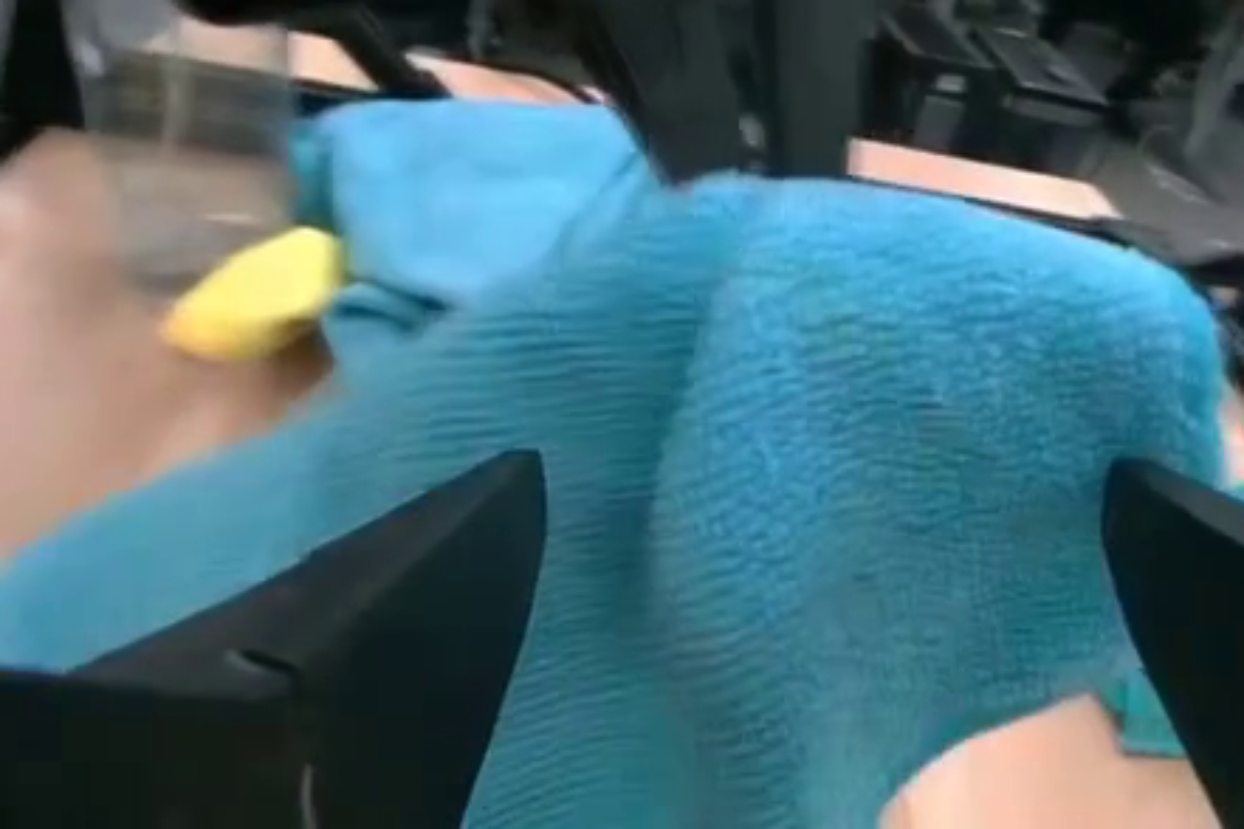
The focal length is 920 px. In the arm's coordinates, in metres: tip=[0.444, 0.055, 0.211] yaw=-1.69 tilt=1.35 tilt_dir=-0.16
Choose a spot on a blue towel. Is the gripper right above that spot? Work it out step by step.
Blue towel: at (830, 379)
Going straight down, the gripper lands at: (835, 481)
Error right in the image ≈ -0.003 m
Error up in the image ≈ 0.006 m
Image right, in the arm's axes = (cos(yaw), sin(yaw)) = (cos(-1.69), sin(-1.69)) = (-0.119, -0.993)
Image up, in the arm's axes = (-sin(yaw), cos(yaw)) = (0.993, -0.119)
Move = error right × image right + error up × image up = -0.003 × (-0.119, -0.993) + 0.006 × (0.993, -0.119) = (0.006, 0.002) m
New position = tip + move = (0.444, 0.055) + (0.006, 0.002) = (0.450, 0.057) m
Distance to move = √(0.006² + 0.002²) = 0.006 m
Lined up (within 0.02 m)? 0.006 < 0.02, so yes
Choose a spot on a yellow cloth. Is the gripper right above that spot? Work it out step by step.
Yellow cloth: at (252, 305)
Going straight down, the gripper lands at: (835, 481)
Error right in the image ≈ -0.187 m
Error up in the image ≈ 0.234 m
Image right, in the arm's axes = (cos(yaw), sin(yaw)) = (cos(-1.69), sin(-1.69)) = (-0.119, -0.993)
Image up, in the arm's axes = (-sin(yaw), cos(yaw)) = (0.993, -0.119)
Move = error right × image right + error up × image up = -0.187 × (-0.119, -0.993) + 0.234 × (0.993, -0.119) = (0.255, 0.158) m
New position = tip + move = (0.444, 0.055) + (0.255, 0.158) = (0.699, 0.213) m
Distance to move = √(0.255² + 0.158²) = 0.300 m
Lined up (within 0.02 m)? 0.300 ≥ 0.02, so no
